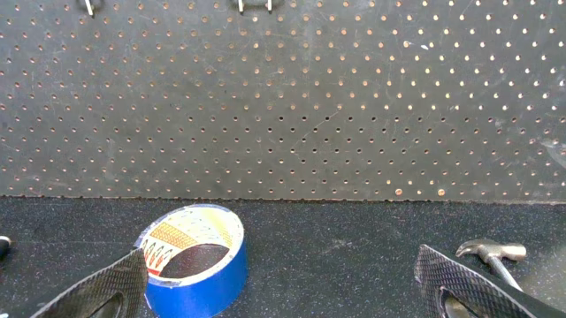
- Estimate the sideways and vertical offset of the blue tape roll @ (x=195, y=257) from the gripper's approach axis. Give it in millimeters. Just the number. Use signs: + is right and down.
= (-88, 146)
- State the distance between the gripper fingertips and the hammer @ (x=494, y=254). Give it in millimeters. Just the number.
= 269
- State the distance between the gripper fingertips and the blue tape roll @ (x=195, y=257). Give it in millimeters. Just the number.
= 216
